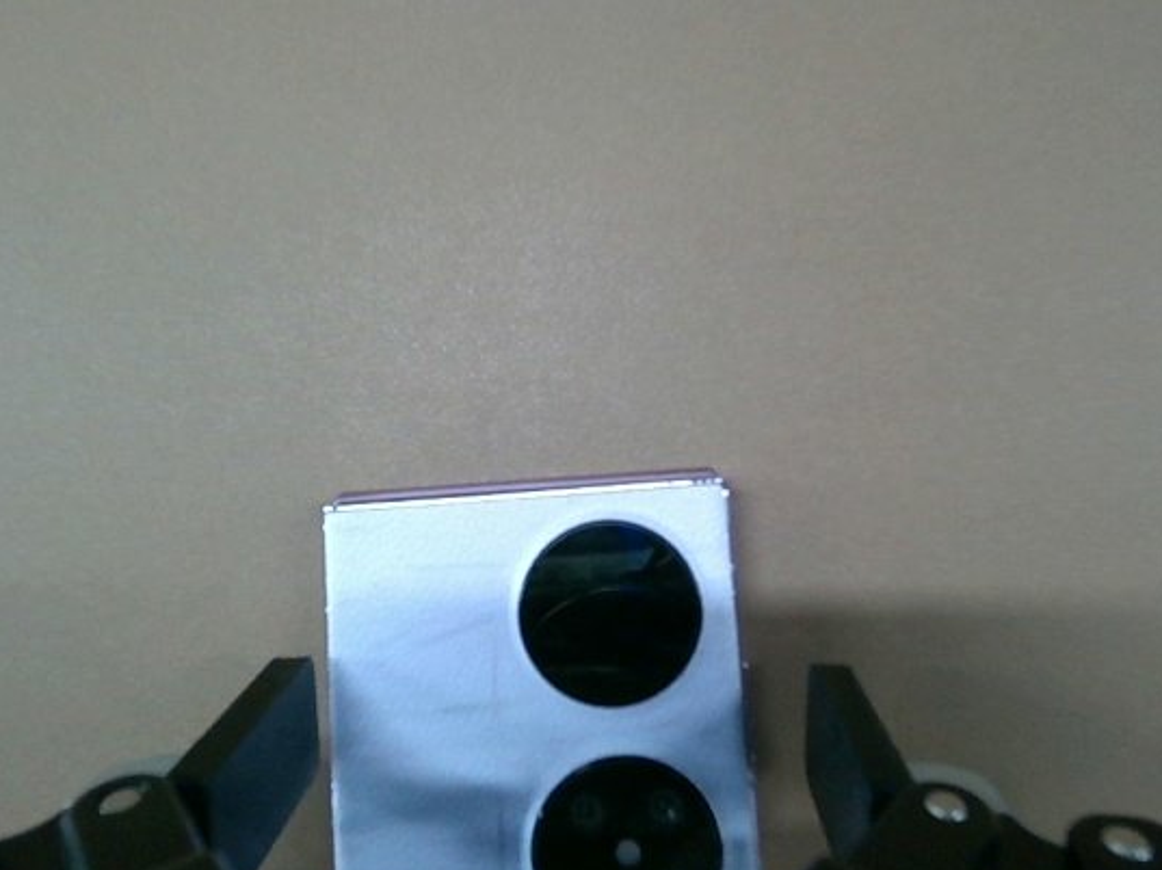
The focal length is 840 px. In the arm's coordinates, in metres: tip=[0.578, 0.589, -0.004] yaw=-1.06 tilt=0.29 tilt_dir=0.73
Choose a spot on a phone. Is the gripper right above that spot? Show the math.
Phone: pixel (539, 739)
Spot straight below the gripper: (569, 684)
Gap right in the image ≈ -0.003 m
Gap up in the image ≈ -0.005 m
Image right, in the arm's axes = (cos(yaw), sin(yaw)) = (cos(-1.06), sin(-1.06)) = (0.489, -0.872)
Image up, in the arm's axes = (-sin(yaw), cos(yaw)) = (0.872, 0.489)
Move = gap right × image right + gap up × image up = -0.003 × (0.489, -0.872) + (-0.005) × (0.872, 0.489) = (-0.006, 0.000) m
Target = tip + move = (0.578, 0.589) + (-0.006, 0.000) = (0.572, 0.589) m
Length of the move = √((-0.006)² + 0.000²) = 0.006 m
Lined up (within 0.02 m)? 0.006 < 0.02, so yes
